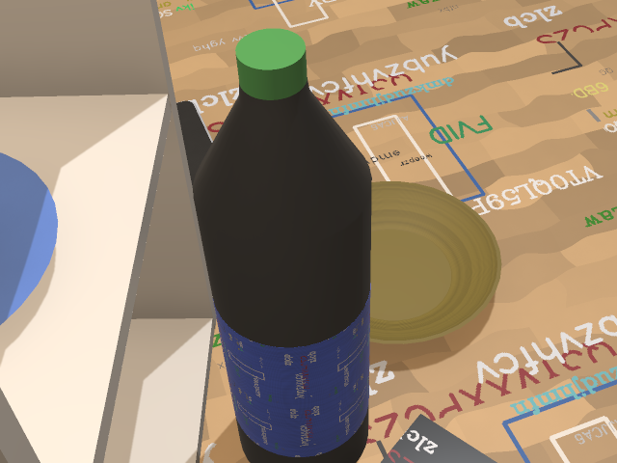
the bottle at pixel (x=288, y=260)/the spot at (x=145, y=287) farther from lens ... the spot at (x=145, y=287)
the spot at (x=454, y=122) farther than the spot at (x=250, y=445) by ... 250mm
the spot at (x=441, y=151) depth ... 790mm
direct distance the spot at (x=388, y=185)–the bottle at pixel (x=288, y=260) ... 330mm
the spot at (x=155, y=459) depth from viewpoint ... 580mm
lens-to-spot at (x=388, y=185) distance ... 730mm
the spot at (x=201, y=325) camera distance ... 653mm
